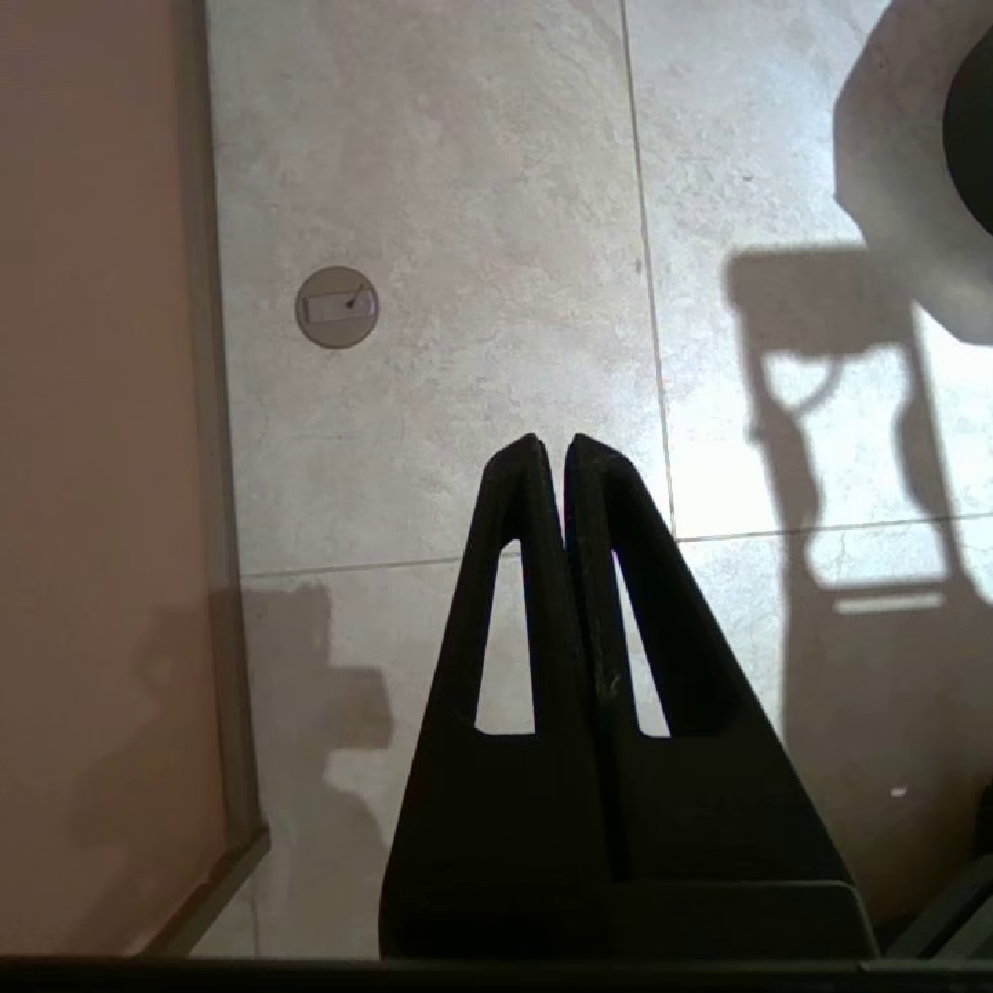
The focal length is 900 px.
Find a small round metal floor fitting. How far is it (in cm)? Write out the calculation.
Location: (338, 298)
Endpoints: (295, 307), (378, 307)
Size in the image = 378 − 295 = 83 px
Real size ≈ 5.8 cm
Distance from the camera = focal length × real size ÷ size in the image = 900 × 5.8 ÷ 83 = 62.9 cm
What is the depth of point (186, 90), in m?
0.600
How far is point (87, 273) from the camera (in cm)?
43.4
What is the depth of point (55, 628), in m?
0.378
